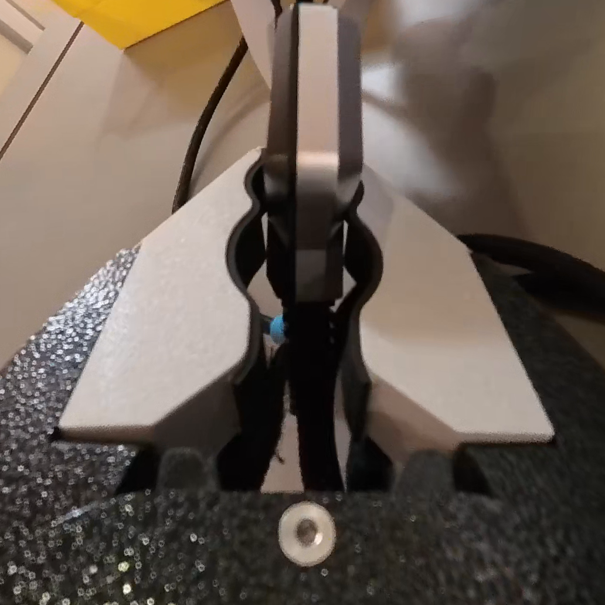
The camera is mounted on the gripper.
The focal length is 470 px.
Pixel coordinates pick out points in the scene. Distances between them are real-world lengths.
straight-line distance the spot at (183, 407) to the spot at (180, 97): 315 mm
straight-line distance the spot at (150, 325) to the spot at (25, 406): 20 mm
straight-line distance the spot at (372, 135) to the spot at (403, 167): 27 mm
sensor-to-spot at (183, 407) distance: 70 mm
